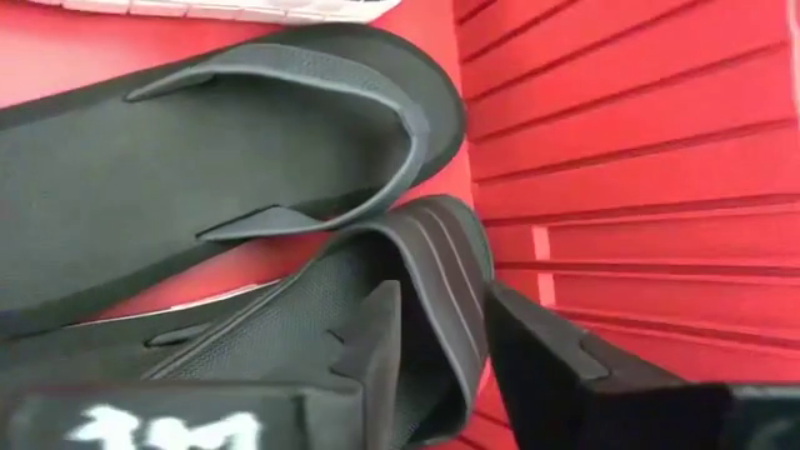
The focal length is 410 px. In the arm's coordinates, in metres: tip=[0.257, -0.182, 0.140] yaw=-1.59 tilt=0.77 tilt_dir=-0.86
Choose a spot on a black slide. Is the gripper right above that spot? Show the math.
Black slide: at (340, 351)
Going straight down, the gripper lands at: (268, 284)
Error right in the image: about -0.042 m (as if seen from straight overhead; perspective puts the point's pixel right of the landing spot)
Error up in the image: about -0.008 m
Image right, in the arm's axes = (cos(yaw), sin(yaw)) = (cos(-1.59), sin(-1.59)) = (-0.019, -1.000)
Image up, in the arm's axes = (-sin(yaw), cos(yaw)) = (1.000, -0.019)
Move = error right * image right + error up * image up = -0.042 * (-0.019, -1.000) + (-0.008) * (1.000, -0.019) = (-0.007, 0.042) m
New position = tip + move = (0.257, -0.182) + (-0.007, 0.042) = (0.250, -0.140) m
Distance to move = sqrt((-0.007)^2 + 0.042^2) = 0.043 m
Lined up (within 0.02 m)? 0.043 >= 0.02, so no
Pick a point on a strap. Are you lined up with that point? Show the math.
Strap: at (315, 69)
Going straight down, the gripper lands at: (268, 284)
Error right in the image: about -0.002 m
Error up in the image: about 0.101 m
Image right, in the arm's axes = (cos(yaw), sin(yaw)) = (cos(-1.59), sin(-1.59)) = (-0.019, -1.000)
Image up, in the arm's axes = (-sin(yaw), cos(yaw)) = (1.000, -0.019)
Move = error right * image right + error up * image up = -0.002 * (-0.019, -1.000) + 0.101 * (1.000, -0.019) = (0.101, 0.000) m
New position = tip + move = (0.257, -0.182) + (0.101, 0.000) = (0.358, -0.182) m
Distance to move = sqrt(0.101^2 + 0.000^2) = 0.101 m
Lined up (within 0.02 m)? 0.101 >= 0.02, so no
